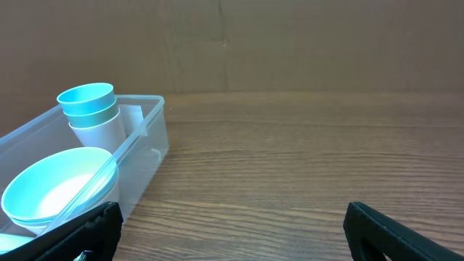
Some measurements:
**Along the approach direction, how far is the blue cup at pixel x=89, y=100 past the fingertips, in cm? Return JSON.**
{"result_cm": 24.7}

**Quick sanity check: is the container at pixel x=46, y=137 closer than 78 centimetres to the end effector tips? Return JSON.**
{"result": true}

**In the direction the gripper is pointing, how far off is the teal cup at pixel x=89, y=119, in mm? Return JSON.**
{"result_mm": 246}

